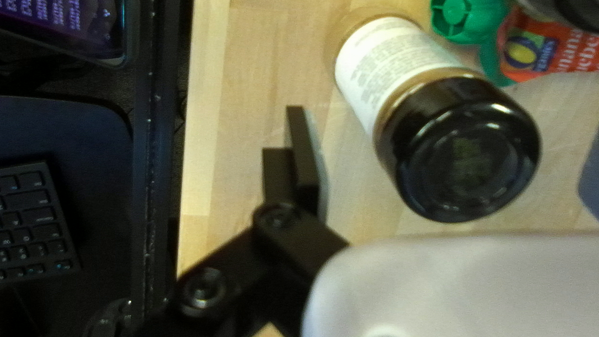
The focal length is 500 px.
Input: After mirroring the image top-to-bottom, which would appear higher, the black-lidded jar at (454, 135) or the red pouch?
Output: The black-lidded jar
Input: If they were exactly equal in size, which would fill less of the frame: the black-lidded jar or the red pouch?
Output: The red pouch
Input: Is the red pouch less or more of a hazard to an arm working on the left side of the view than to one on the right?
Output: Less
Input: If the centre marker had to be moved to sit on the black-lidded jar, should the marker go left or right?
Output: Right
